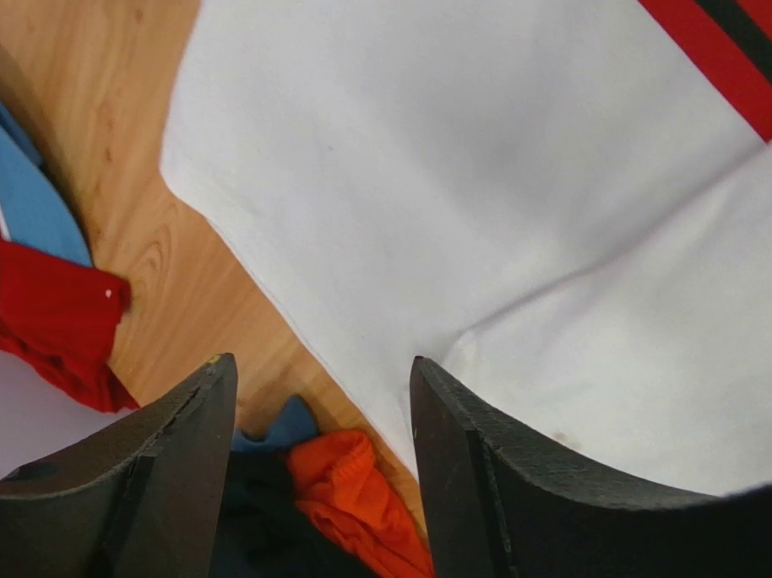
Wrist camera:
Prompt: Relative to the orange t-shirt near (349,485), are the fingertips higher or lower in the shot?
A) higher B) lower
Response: A

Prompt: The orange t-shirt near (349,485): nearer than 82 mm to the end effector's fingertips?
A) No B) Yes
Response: A

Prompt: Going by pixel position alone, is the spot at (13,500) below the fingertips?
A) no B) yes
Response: B

